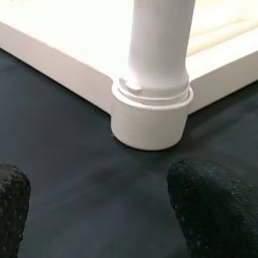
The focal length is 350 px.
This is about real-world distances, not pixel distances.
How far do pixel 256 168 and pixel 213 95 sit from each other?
87 millimetres

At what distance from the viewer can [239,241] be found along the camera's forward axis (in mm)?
70

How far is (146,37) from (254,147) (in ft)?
0.383

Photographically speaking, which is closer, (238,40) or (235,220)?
(235,220)

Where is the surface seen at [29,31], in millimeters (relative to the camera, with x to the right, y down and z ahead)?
(-101, -100, 342)

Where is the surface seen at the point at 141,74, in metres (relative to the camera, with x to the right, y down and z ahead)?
(0.008, -0.036, 0.231)

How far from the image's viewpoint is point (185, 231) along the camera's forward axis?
94mm

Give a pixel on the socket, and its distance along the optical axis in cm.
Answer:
(150, 116), 23.8 cm

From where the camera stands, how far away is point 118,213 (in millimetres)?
195

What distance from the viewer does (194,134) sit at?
27.4 cm

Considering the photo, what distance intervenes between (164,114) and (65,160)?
0.243ft

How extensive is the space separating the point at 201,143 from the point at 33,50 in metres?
0.190

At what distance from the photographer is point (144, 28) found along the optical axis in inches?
8.43

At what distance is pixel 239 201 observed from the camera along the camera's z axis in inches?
2.98

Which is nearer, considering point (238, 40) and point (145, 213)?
point (145, 213)

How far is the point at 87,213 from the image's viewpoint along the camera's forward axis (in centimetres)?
19.2

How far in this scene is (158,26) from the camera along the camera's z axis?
21.0cm
